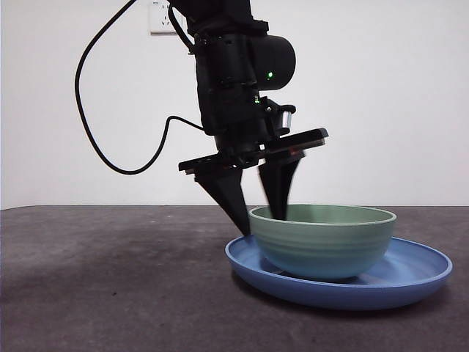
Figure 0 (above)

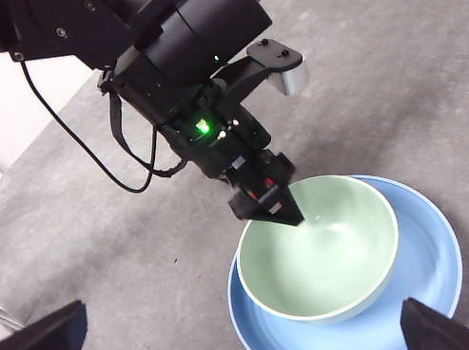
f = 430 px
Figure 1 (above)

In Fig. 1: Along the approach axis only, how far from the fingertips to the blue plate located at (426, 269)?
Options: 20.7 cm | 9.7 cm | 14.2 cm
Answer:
20.7 cm
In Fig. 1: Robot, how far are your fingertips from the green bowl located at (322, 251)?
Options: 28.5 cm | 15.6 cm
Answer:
28.5 cm
